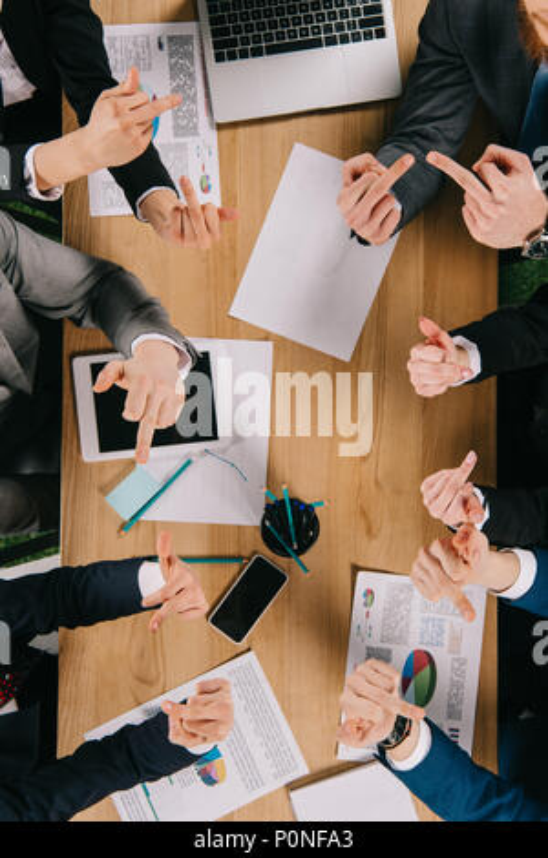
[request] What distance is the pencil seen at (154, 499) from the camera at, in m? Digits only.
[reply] 1.56
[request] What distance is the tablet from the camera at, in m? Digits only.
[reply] 1.56
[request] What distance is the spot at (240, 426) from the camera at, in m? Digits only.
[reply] 1.57
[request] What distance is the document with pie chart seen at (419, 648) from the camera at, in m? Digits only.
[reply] 1.57
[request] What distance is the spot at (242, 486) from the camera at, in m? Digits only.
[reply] 1.57
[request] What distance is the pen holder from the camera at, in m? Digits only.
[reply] 1.55
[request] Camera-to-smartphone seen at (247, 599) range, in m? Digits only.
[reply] 1.55
